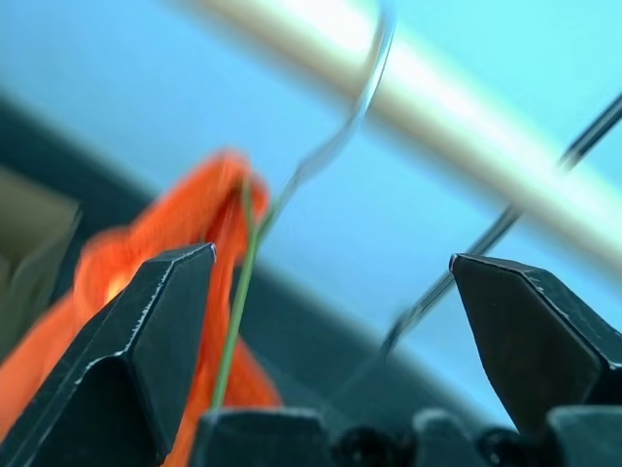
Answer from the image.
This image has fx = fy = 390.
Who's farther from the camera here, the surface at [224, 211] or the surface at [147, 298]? the surface at [224, 211]
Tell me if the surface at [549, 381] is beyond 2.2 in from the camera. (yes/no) yes
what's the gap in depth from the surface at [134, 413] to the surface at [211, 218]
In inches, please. 3.6 in
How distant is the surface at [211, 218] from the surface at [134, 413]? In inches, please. 3.8 in
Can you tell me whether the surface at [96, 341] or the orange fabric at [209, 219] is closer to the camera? the surface at [96, 341]
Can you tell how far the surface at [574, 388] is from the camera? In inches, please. 2.5 in
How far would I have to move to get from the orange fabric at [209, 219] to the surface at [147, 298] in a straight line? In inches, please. 3.4 in
